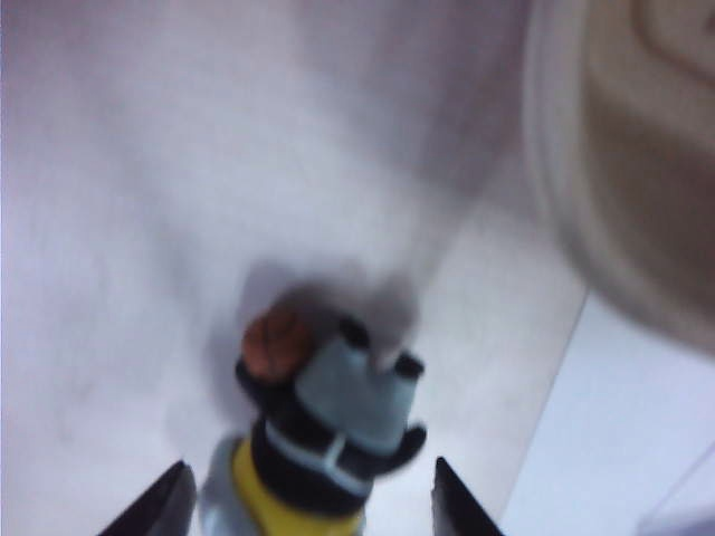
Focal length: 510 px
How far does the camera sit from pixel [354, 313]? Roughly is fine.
0.12 meters
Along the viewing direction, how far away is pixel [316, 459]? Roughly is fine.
0.11 meters
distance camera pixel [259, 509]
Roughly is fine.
0.11 meters
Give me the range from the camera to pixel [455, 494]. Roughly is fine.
0.09 meters
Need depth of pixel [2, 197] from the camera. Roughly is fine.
0.11 meters
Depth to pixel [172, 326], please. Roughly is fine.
0.13 meters
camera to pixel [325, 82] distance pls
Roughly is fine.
0.10 meters
